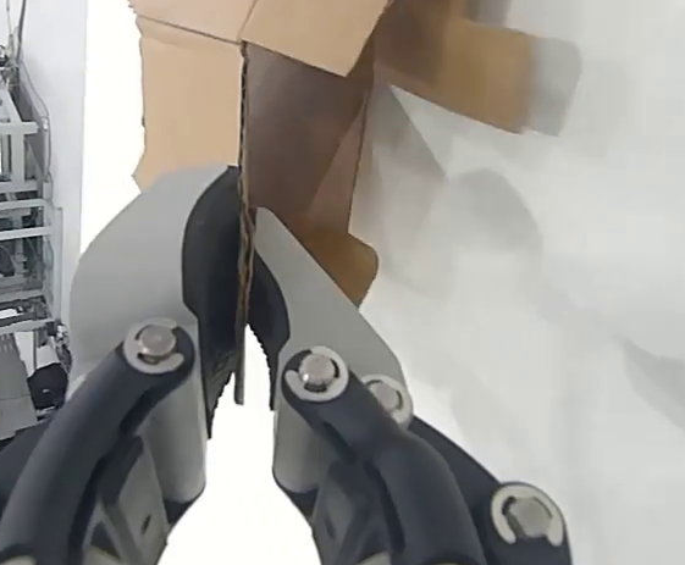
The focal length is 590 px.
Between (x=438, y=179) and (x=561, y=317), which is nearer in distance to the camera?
(x=561, y=317)

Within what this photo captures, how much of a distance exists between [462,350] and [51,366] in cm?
429.8

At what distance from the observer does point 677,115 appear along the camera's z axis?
0.12m

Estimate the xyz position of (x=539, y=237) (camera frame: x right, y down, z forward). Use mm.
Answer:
(44, -11, 142)

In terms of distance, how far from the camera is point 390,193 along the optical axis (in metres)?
0.18

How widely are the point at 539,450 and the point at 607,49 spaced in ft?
0.30

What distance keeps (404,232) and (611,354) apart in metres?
0.06

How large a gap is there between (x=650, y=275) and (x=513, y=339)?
37 millimetres

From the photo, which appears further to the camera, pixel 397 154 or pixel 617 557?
pixel 397 154

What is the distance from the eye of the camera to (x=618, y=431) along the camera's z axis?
135 mm

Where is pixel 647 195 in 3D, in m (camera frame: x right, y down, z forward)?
(0.058, -0.017, 0.122)

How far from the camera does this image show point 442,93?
5.85 inches

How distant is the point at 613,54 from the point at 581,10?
0.01 metres

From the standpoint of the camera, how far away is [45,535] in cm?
6.5

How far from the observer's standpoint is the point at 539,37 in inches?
5.21

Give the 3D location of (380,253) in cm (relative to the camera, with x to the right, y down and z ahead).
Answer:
(1.1, -0.9, 18.4)

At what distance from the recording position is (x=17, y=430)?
3.58m

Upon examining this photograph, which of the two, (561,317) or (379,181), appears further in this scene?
(379,181)

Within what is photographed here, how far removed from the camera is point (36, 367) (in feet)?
14.21

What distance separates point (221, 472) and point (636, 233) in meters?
0.24

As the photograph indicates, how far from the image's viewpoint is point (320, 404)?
0.09m
